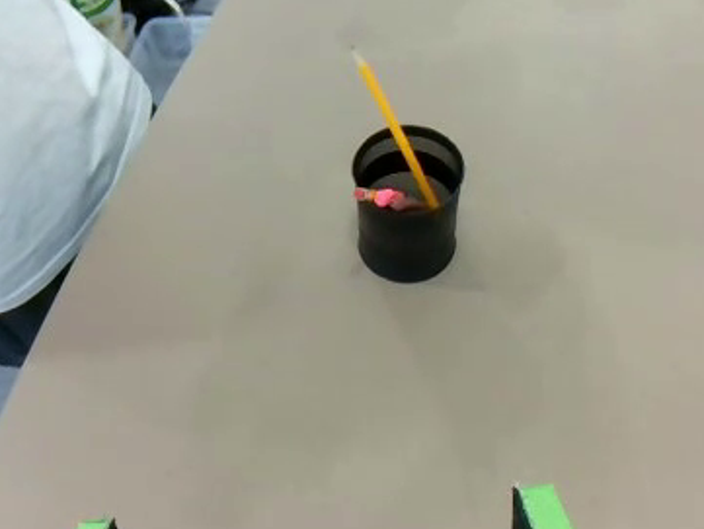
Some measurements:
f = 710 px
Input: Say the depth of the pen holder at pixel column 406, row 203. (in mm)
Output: about 501mm
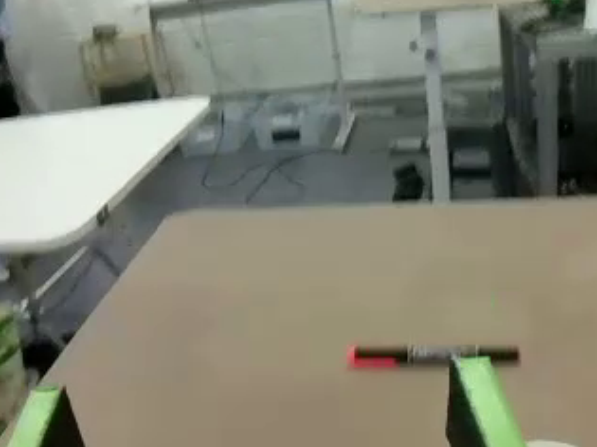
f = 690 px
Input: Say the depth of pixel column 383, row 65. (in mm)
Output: about 4001mm
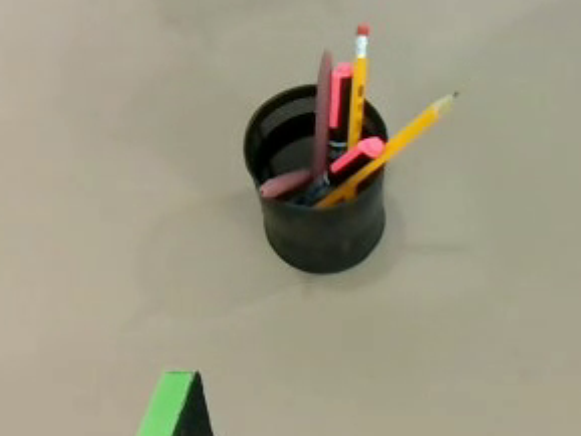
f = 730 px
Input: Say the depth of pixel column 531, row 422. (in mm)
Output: about 425mm
